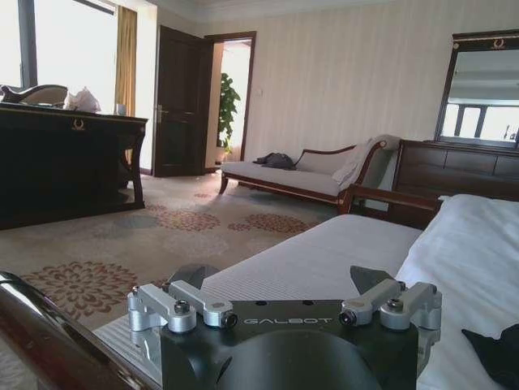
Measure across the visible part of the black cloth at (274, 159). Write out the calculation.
Real size ≈ 47.8 cm
Edge pixels: (257, 158), (293, 162)
Size in pixels = √((293 − 257)² + (162 − 158)²) = 36 px
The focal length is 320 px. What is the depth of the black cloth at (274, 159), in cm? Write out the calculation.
Distance from the camera = focal length × real size / size in pixels = 320 × 47.8 / 36 = 424.9 cm
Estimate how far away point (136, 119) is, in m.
2.720
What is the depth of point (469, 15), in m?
2.965
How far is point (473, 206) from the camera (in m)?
1.222
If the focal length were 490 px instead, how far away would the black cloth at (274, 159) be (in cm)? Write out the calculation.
Distance from the camera = focal length × real size / size in pixels = 490 × 47.8 / 36 = 650.6 cm
